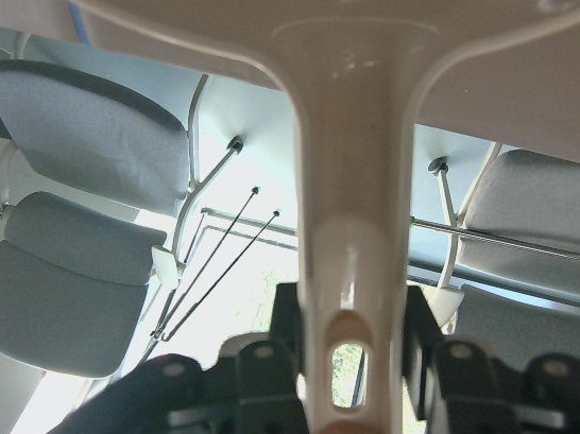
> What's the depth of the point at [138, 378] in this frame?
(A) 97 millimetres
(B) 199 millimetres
A
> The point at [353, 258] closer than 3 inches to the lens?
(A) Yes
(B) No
B
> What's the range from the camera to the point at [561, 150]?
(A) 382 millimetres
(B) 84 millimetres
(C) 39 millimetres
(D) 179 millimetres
A
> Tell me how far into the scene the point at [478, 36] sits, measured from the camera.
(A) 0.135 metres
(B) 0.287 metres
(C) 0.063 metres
A
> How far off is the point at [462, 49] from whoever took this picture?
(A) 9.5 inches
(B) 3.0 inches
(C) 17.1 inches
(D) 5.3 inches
D
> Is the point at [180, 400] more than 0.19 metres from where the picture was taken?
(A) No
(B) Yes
A
